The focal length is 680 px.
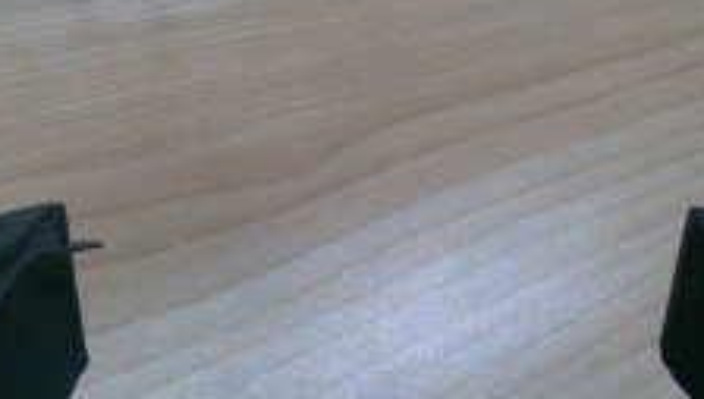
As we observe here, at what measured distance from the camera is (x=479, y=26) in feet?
0.68

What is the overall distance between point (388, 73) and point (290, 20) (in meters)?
0.03

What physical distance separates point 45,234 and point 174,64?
9.6 centimetres

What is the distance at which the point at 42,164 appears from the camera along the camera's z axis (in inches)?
5.93

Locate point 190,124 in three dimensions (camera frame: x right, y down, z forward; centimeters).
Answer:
(-3.9, -1.8, 16.5)

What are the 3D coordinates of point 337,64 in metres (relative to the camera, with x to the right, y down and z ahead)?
(-0.004, -0.036, 0.187)

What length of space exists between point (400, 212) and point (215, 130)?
0.05 meters

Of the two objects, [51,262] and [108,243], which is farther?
[108,243]

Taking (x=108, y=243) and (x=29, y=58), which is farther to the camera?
(x=29, y=58)

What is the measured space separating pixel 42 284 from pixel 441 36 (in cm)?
14.6

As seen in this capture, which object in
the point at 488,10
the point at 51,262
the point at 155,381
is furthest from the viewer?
the point at 488,10

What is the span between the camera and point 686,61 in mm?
216

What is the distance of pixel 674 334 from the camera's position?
0.319ft

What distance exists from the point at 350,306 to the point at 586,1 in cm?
14.0

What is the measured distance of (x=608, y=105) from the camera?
19.7cm

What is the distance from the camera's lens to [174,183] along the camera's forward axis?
15.4 cm

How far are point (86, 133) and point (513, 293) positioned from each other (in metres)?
0.10

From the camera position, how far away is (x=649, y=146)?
190 mm

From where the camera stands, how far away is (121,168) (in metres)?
0.15

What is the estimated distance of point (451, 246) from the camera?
0.16 m

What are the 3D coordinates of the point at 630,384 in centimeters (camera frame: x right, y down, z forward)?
(5.9, 4.0, 14.4)

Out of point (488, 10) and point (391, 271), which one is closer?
point (391, 271)

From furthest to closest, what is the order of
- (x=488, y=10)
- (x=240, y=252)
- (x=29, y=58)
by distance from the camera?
1. (x=488, y=10)
2. (x=29, y=58)
3. (x=240, y=252)
